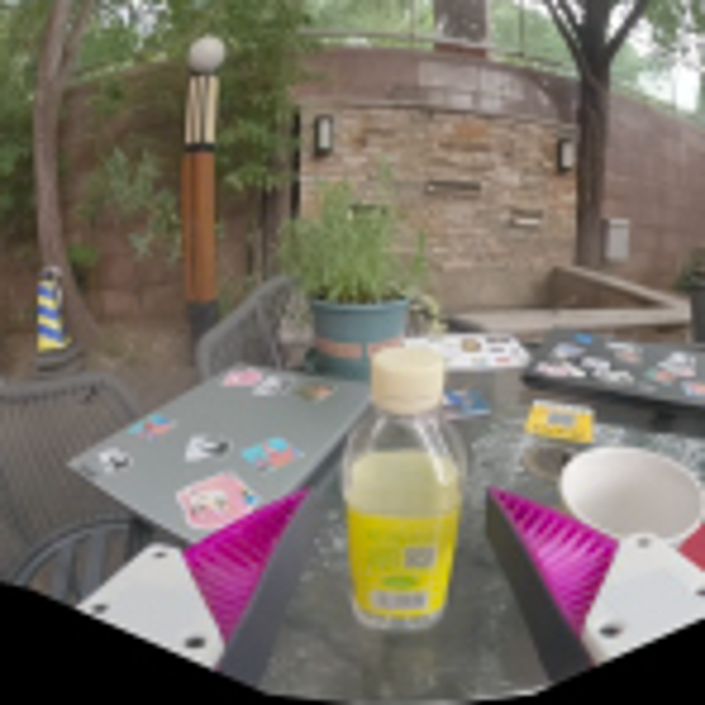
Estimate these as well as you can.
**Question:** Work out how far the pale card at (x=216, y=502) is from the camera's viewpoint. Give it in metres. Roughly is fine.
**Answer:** 0.30 metres

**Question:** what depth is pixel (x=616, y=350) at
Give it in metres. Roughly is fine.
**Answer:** 0.61 metres

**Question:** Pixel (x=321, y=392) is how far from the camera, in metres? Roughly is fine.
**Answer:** 0.50 metres

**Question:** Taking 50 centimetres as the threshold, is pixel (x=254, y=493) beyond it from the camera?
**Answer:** no

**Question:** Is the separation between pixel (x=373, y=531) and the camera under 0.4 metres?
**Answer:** yes

